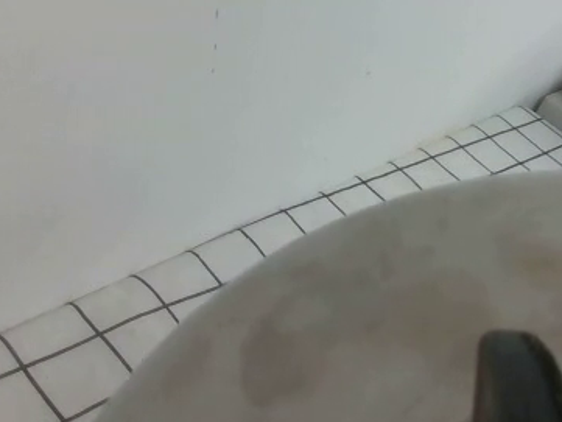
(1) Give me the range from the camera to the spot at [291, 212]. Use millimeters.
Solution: 680 mm
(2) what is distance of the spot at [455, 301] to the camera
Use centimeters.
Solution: 16.9 cm
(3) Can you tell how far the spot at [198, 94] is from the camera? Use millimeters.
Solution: 487 mm
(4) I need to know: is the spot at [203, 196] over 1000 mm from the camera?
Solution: nope
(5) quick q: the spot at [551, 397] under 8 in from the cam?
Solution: yep
